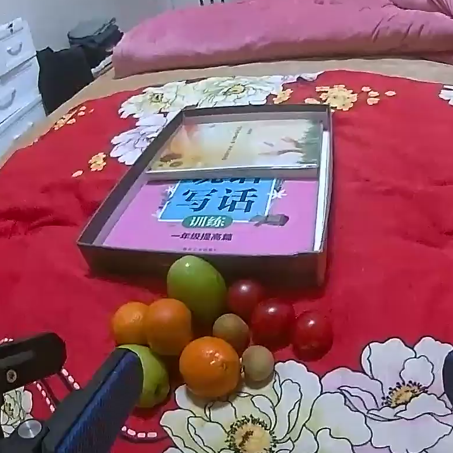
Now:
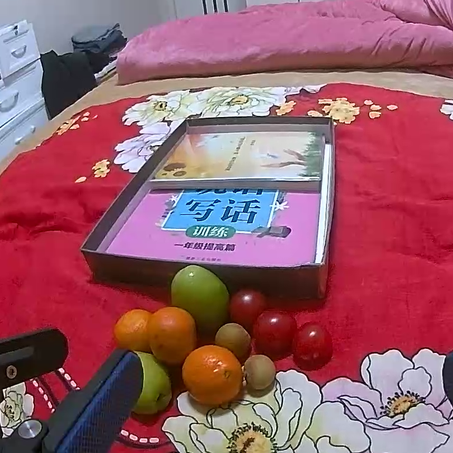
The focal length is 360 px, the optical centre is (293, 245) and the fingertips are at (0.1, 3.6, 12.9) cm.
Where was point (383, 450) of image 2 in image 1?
[385, 442]
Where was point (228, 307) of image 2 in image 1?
[225, 297]
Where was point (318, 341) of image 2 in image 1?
[318, 330]
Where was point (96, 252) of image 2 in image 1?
[92, 245]
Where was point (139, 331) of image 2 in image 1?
[136, 324]
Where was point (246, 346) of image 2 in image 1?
[244, 337]
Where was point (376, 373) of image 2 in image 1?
[376, 362]
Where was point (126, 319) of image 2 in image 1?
[122, 312]
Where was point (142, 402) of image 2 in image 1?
[141, 398]
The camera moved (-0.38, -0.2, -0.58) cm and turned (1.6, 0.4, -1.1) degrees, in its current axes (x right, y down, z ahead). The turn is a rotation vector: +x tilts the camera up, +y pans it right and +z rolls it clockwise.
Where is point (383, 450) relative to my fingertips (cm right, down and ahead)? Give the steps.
Same point in image 1: (385, 442)
Lens distortion: too large to triangulate
Estimated depth ≈ 18.9 cm
Right of the camera ≈ 5.5 cm
Down from the camera ≈ 12.5 cm
From the fingertips = (right, down, depth) − fingertips = (5.5, 12.5, 18.9) − (0.1, 3.6, 12.9) = (5.4, 8.9, 6.0) cm
If I closed now, would that point be between the fingertips? no
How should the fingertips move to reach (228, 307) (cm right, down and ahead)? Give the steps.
Same point in image 1: (225, 297)
Lens distortion: small
With the camera's turn undone = (225, 297) rotated by (-1.6, -0.4, 1.1) degrees = (221, 306)
Parallax in x = 221 − 228 = -7 px, too small to triangulate
Estimated depth ≈ 27.3 cm
Right of the camera ≈ -5.1 cm
Down from the camera ≈ 4.8 cm
From the fingertips = (right, down, depth) − fingertips = (-5.1, 4.8, 27.3) − (0.1, 3.6, 12.9) = (-5.2, 1.2, 14.4) cm
If I closed now, would that point be between the fingertips? no
